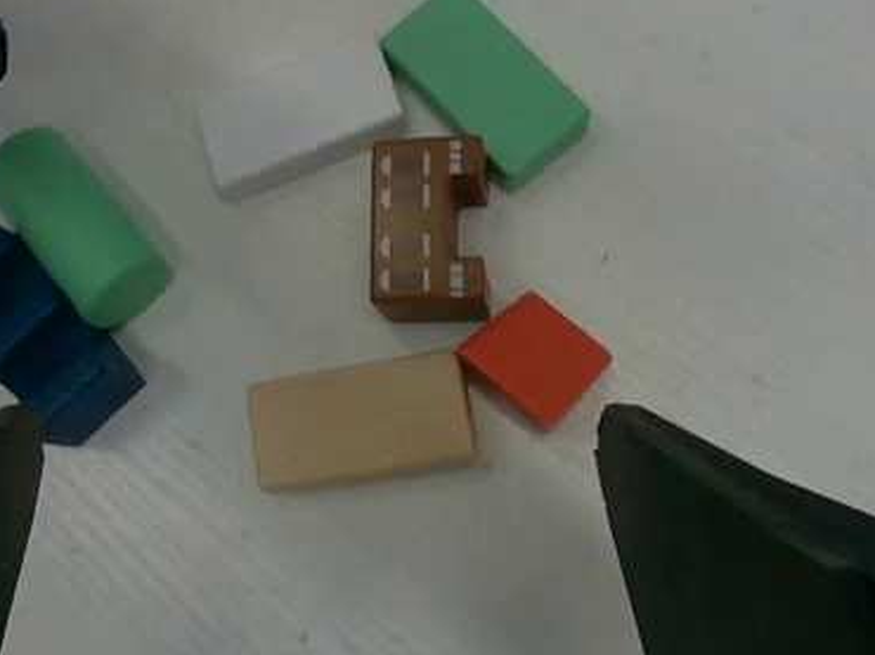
If the arm was aimed at the tan block at (377, 419) but stopped at the red block at (530, 351), on which side of its target did it miss, right or left?
Right
Which would a vertical shutter slit moving right-to-left across the frame expose last, the blue block at (62, 367) or the tan block at (377, 419)?
The blue block
To slide the green bar at (450, 48) horizontally in the image until it touches the blue block at (62, 367), which way does the green bar at (450, 48) move, left or right?
Left
Suppose the green bar at (450, 48) stays put and the green cylinder at (46, 190) is blown toward it. Would the green cylinder at (46, 190) drift to the right in the photo?
Yes
